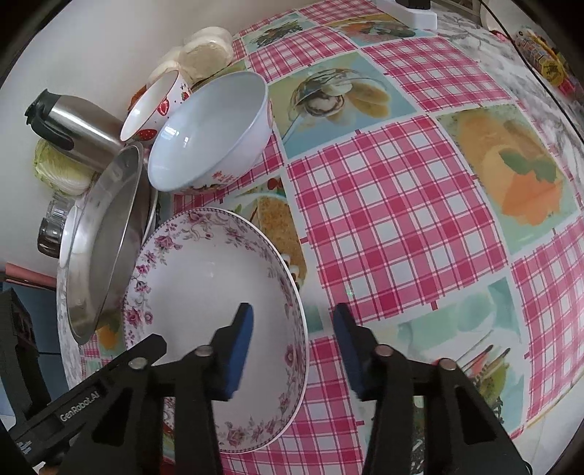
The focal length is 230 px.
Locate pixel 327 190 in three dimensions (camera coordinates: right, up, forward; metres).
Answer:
(0.024, 0.040, 0.144)

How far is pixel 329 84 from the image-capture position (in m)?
0.163

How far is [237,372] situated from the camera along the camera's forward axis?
0.254ft

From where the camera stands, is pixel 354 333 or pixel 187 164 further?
pixel 187 164

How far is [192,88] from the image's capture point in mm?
260

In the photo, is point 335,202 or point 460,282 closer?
point 460,282

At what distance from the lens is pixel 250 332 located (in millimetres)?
102

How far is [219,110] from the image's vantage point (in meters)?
0.160

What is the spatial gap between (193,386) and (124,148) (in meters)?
0.273

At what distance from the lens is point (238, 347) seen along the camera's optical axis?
85mm

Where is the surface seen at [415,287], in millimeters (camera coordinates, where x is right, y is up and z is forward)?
(70, -21, 111)

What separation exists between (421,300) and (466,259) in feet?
0.124

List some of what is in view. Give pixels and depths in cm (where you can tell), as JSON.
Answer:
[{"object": "large steel plate", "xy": [106, 241], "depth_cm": 20.8}, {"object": "strawberry-print bowl", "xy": [153, 106]}, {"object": "white bowl", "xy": [211, 135], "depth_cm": 16.4}, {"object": "steel kettle", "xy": [72, 128]}]

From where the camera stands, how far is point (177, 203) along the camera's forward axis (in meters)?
0.201

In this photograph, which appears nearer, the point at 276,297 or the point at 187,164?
the point at 276,297

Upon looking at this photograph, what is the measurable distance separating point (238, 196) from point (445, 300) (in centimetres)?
16.3

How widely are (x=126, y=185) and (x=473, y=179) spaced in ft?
1.125

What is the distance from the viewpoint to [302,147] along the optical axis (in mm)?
159
